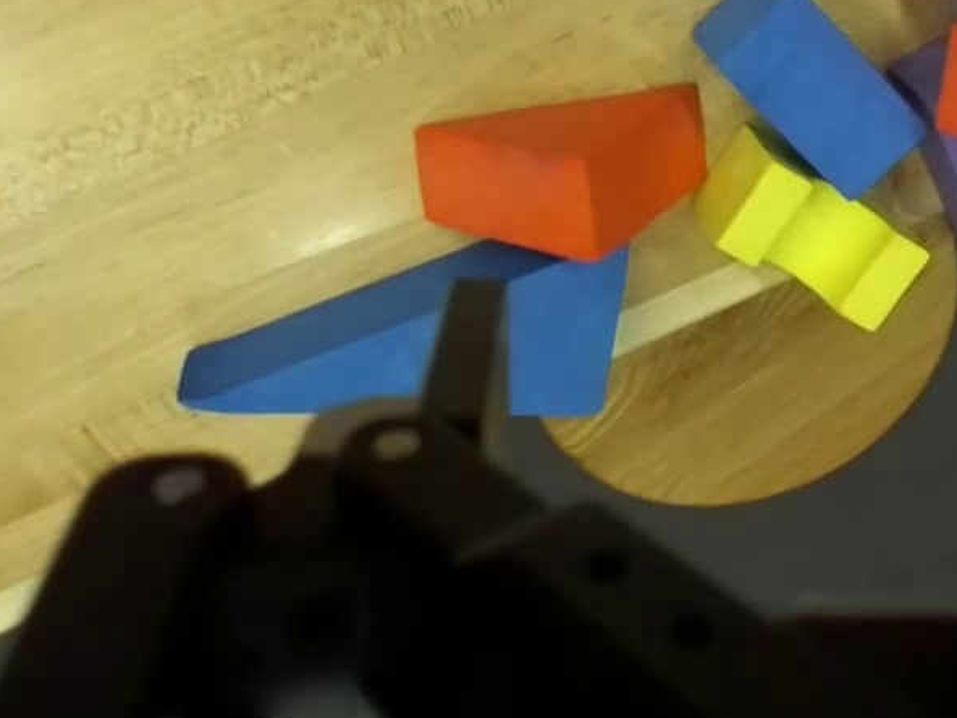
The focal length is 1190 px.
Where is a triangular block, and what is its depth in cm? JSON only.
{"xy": [560, 172], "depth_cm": 38.4}
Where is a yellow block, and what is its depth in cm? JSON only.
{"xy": [818, 232], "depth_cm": 42.3}
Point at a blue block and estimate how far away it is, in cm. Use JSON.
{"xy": [810, 76], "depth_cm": 38.9}
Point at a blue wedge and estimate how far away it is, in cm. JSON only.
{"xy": [388, 345], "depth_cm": 40.8}
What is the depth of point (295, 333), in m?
0.419
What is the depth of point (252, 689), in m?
0.110
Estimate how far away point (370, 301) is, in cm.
42.4
